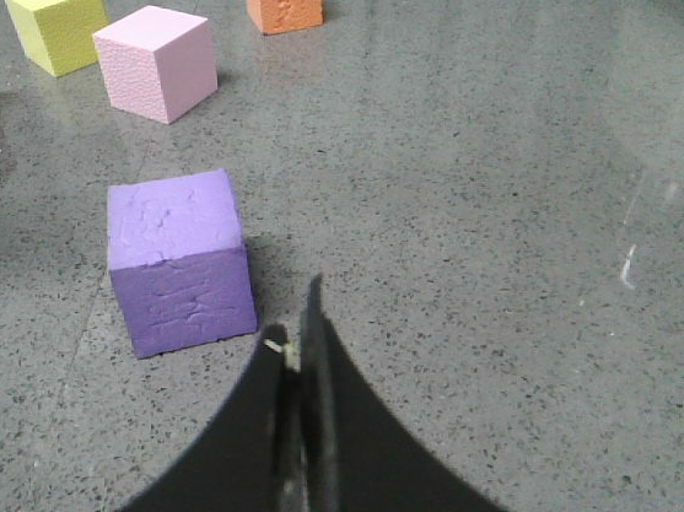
(1) Is the breadth of the purple cube at (177, 254) smaller than 0.03 m? True or false?
Solution: False
(2) Give an estimate of the overall length of the purple cube at (177, 254). Round it.
Solution: Approximately 0.08 m
